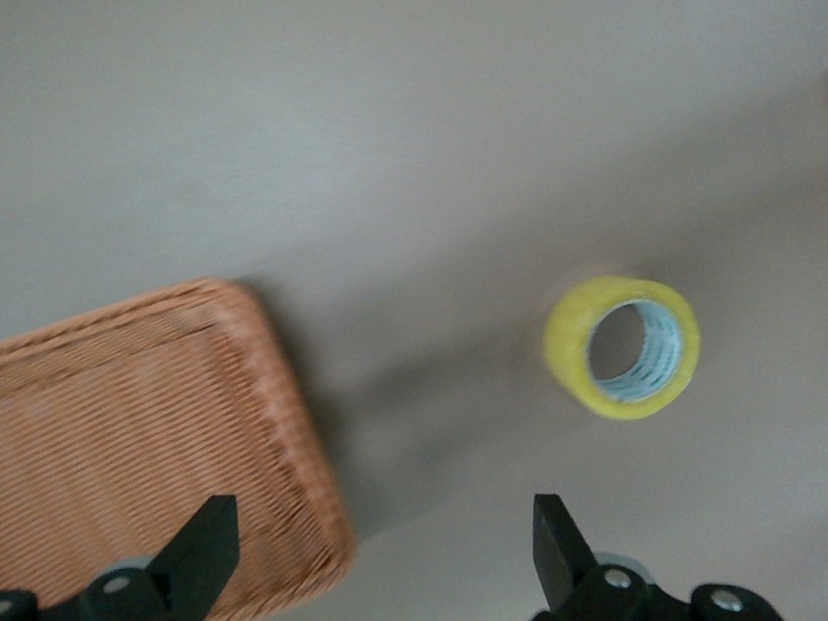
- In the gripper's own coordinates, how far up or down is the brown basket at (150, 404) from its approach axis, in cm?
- Down: 2.4 cm.
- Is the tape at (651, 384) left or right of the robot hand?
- Right.
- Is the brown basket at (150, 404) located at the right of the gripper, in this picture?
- Nope.
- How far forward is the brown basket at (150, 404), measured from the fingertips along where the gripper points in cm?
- 21.4 cm.
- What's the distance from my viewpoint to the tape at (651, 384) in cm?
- 39.8 cm.
